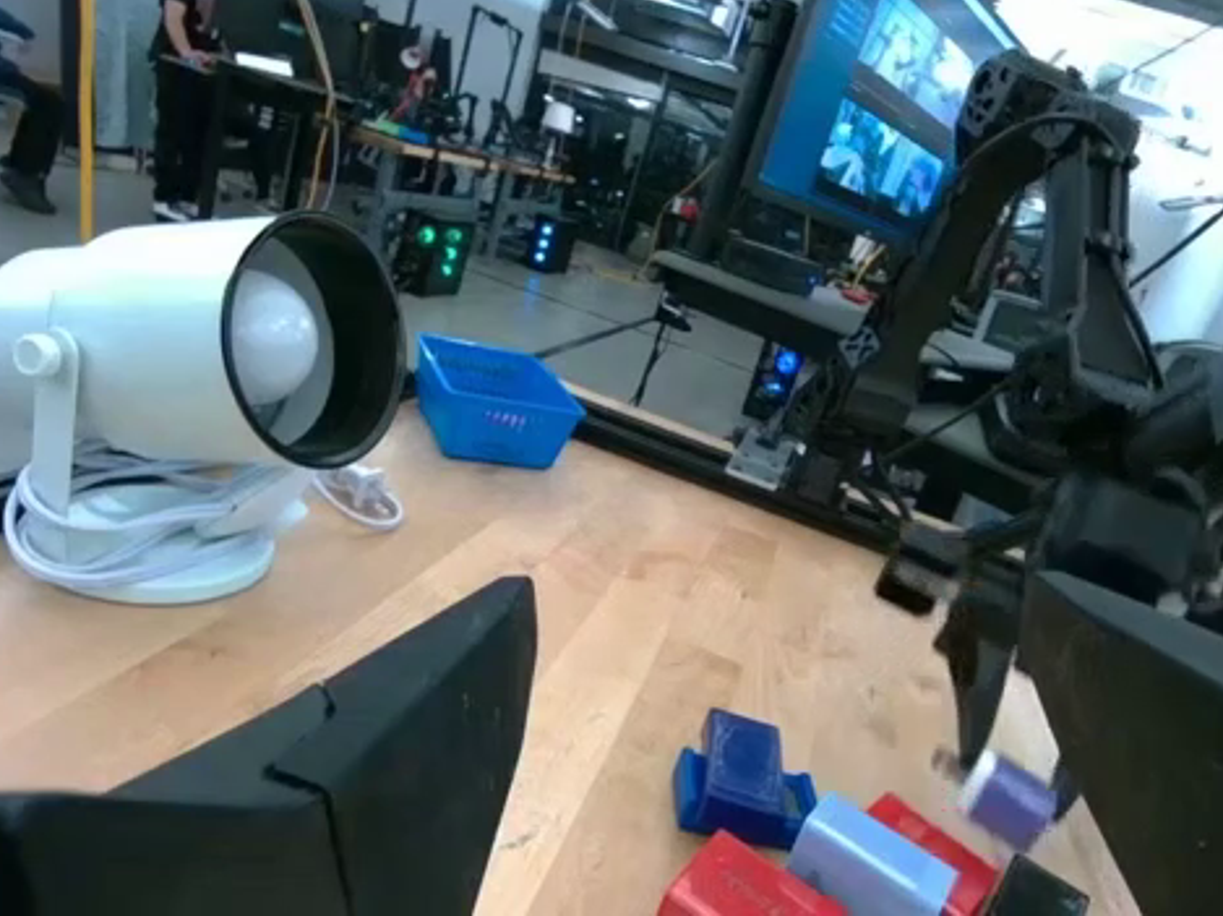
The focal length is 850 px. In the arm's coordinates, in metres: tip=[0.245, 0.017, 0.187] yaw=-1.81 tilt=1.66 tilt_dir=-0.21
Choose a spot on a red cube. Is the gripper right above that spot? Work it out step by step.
Red cube: pixel (739, 878)
Where the gripper would land: below the image
Gap right in the image ≈ 0.058 m
Gap up in the image ≈ 0.147 m
Image right, in the arm's axes = (cos(yaw), sin(yaw)) = (cos(-1.81), sin(-1.81)) = (-0.237, -0.972)
Image up, in the arm's axes = (-sin(yaw), cos(yaw)) = (0.972, -0.237)
Move = gap right × image right + gap up × image up = 0.058 × (-0.237, -0.972) + 0.147 × (0.972, -0.237) = (0.129, -0.091) m
Goal = tip + move = (0.245, 0.017) + (0.129, -0.091) = (0.374, -0.074) m
Length of the move = √(0.129² + (-0.091)²) = 0.158 m
Lined up (within 0.02 m)? 0.158 ≥ 0.02, so no
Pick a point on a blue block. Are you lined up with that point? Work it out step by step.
Blue block: pixel (739, 797)
Where the gripper would land: below the image
Gap right in the image ≈ 0.059 m
Gap up in the image ≈ 0.189 m
Image right, in the arm's axes = (cos(yaw), sin(yaw)) = (cos(-1.81), sin(-1.81)) = (-0.237, -0.972)
Image up, in the arm's axes = (-sin(yaw), cos(yaw)) = (0.972, -0.237)
Move = gap right × image right + gap up × image up = 0.059 × (-0.237, -0.972) + 0.189 × (0.972, -0.237) = (0.170, -0.102) m
Goal = tip + move = (0.245, 0.017) + (0.170, -0.102) = (0.415, -0.085) m
Length of the move = √(0.170² + (-0.102)²) = 0.198 m
Lined up (within 0.02 m)? 0.198 ≥ 0.02, so no
